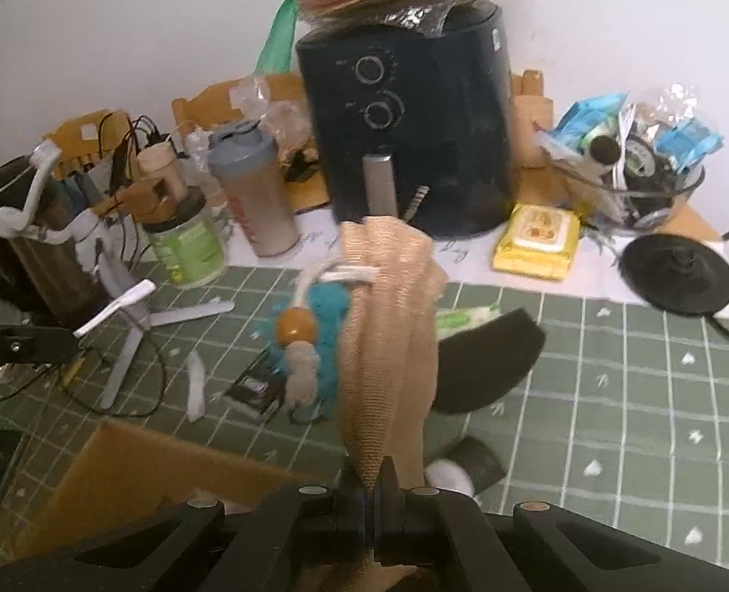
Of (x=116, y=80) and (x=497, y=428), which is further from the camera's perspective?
(x=116, y=80)

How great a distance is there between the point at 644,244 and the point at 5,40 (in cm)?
178.7

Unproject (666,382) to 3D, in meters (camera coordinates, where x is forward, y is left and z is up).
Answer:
(0.424, -0.293, -0.077)

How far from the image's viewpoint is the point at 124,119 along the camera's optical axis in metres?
1.208

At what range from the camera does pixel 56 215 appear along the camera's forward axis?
625 mm

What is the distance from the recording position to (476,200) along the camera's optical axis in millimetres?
614

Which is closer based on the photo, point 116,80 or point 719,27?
point 719,27

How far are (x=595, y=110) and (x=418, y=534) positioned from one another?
587mm

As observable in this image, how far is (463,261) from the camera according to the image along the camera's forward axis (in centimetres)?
62.1

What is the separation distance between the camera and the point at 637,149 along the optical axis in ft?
1.809

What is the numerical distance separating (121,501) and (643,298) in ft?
1.792

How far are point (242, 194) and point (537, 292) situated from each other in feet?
1.234

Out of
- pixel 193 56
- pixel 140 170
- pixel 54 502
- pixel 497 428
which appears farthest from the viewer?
pixel 193 56

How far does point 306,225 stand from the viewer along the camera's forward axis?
759mm

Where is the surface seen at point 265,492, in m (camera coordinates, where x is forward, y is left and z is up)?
(0.260, 0.055, -0.108)

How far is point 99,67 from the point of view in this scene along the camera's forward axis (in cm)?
113.8

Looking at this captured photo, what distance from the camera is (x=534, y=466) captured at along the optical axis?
0.391 meters

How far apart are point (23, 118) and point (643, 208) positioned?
1.781m

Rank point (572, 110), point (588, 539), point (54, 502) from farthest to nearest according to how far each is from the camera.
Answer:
point (572, 110), point (54, 502), point (588, 539)

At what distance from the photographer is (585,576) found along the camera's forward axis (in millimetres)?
59

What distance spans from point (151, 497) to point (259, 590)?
1.065 ft

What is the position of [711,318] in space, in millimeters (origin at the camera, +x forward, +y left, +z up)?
(463, -381, -15)

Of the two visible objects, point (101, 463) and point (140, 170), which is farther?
point (140, 170)
